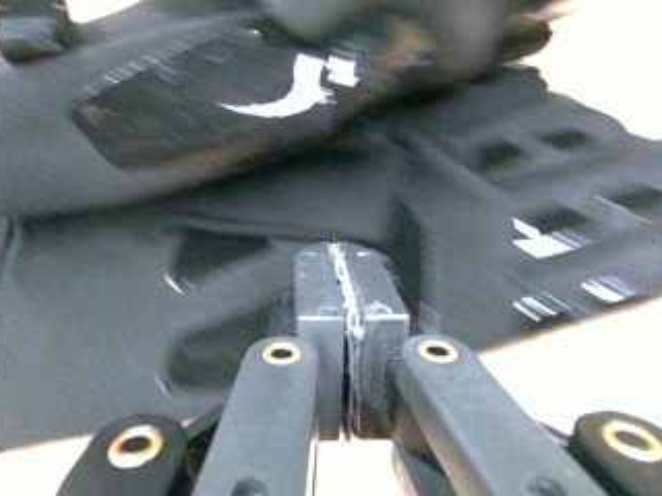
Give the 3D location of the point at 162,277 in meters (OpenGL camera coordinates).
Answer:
(-0.053, -0.009, -0.138)

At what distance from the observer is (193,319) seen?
128mm

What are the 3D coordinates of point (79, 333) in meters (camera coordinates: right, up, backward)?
(-0.073, -0.025, -0.124)

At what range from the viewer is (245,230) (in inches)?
5.99

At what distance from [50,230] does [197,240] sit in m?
0.052

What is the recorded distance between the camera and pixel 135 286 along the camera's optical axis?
13.6 centimetres

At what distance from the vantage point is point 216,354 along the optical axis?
0.119 meters

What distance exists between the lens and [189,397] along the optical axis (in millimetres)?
110

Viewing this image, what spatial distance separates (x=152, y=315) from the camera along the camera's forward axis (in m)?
0.129

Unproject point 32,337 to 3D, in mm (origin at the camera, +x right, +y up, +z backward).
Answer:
(-87, -26, -123)

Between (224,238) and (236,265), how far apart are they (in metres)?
0.014

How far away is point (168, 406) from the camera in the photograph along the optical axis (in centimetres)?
10.9

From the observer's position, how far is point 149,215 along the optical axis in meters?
0.152

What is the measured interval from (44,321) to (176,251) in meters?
0.044

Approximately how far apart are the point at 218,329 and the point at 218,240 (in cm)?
3.6

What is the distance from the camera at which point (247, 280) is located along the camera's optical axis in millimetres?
137

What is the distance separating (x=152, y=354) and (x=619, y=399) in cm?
11.5

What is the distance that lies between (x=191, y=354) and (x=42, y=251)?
0.070 metres
